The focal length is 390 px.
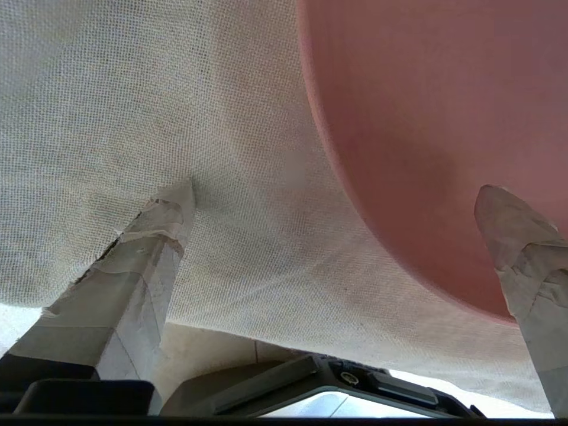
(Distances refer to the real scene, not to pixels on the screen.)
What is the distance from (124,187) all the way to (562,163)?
14.9 centimetres

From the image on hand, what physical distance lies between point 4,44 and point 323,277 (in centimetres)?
11.0

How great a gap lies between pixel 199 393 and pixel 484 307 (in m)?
0.480

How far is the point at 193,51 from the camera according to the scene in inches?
4.27

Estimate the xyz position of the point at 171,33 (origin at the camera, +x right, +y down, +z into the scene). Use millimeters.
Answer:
(-30, -49, 106)

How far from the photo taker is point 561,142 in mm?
131

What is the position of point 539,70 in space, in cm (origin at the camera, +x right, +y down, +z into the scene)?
(8.6, -4.8, 12.4)

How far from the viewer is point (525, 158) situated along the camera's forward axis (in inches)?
5.18

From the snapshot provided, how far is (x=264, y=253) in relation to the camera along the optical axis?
12.3 cm

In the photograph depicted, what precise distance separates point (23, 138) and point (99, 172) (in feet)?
0.069

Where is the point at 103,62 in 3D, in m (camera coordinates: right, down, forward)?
(-0.049, -0.041, 0.108)

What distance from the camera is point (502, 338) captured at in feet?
0.465

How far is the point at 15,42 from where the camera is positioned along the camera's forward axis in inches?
4.11

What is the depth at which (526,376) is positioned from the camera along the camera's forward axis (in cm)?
15.3

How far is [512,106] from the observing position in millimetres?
127

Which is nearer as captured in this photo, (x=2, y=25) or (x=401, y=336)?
(x=2, y=25)

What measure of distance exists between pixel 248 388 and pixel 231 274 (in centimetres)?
35.4

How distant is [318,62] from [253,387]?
15.73 inches

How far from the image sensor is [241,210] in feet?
0.397

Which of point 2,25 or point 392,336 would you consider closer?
point 2,25

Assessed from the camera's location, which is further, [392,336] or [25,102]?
[392,336]
